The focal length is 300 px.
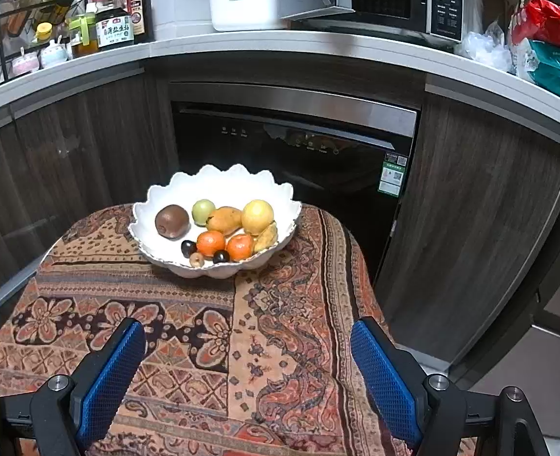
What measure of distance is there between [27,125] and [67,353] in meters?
0.45

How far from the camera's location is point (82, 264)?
1.481 ft

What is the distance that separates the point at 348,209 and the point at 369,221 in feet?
0.17

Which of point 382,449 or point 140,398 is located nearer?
point 382,449

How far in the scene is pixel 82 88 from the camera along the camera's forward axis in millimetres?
501

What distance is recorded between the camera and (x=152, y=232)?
488 millimetres

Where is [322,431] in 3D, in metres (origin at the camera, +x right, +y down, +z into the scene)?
(0.052, 0.216, 0.267)

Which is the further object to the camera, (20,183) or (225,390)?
(20,183)

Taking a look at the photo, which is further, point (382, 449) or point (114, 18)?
point (114, 18)

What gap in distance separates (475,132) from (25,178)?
86.3 cm

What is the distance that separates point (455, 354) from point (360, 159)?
616mm

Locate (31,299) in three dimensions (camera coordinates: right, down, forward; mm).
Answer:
(-416, 120, 369)

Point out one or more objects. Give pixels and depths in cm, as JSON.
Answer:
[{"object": "paisley-patterned cloth", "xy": [243, 389], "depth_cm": 30.6}, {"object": "built-in dishwasher", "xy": [292, 146], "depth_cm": 62.6}]

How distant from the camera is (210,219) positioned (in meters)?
0.49

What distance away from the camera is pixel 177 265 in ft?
1.23

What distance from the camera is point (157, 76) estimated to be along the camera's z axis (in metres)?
0.67

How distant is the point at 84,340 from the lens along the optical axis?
0.33 metres

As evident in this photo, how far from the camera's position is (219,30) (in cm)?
79.1
